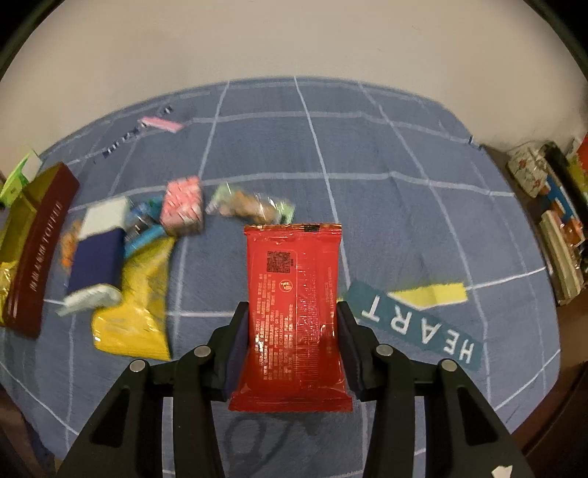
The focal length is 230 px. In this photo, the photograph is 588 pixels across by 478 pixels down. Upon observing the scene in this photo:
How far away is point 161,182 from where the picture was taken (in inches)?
8.12

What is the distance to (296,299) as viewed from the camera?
0.379 ft

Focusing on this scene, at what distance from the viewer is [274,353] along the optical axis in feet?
0.333

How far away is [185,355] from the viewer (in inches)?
2.81

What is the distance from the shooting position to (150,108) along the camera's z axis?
0.303 m

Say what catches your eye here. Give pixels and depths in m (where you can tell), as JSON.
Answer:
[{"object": "clear candy bag", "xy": [250, 204]}, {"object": "pink box", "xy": [183, 210], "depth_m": 0.161}, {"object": "yellow packet", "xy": [136, 305], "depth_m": 0.127}, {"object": "red packet", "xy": [294, 294], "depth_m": 0.117}]

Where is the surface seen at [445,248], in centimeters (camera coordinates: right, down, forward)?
(14.3, -0.2, 17.7)

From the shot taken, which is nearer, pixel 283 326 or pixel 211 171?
pixel 283 326

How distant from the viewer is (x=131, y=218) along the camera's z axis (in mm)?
155

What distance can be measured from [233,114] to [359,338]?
31.0 cm

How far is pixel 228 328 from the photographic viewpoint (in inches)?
3.63

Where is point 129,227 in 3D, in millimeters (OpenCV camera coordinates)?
(-137, -19, 153)

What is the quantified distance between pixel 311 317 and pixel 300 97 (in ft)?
1.076

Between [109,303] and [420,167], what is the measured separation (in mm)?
336

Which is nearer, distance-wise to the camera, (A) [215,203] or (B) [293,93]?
(A) [215,203]

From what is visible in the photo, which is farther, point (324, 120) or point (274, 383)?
point (324, 120)

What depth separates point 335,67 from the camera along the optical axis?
32.8 centimetres

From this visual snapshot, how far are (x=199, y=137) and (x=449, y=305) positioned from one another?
1.063 feet
